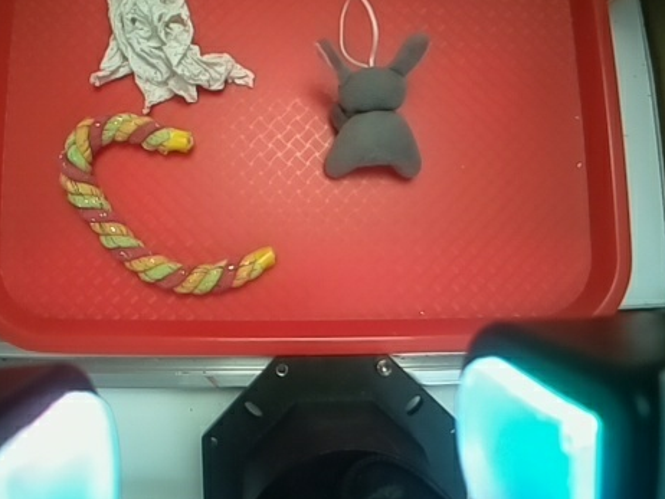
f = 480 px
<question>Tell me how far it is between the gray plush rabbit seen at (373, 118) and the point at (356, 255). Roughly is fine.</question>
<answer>about 84 mm</answer>
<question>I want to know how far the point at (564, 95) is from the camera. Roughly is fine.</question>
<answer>about 315 mm</answer>
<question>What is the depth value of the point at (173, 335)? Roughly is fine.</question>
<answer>about 279 mm</answer>
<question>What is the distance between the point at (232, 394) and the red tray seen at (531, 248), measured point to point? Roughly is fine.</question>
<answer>about 210 mm</answer>
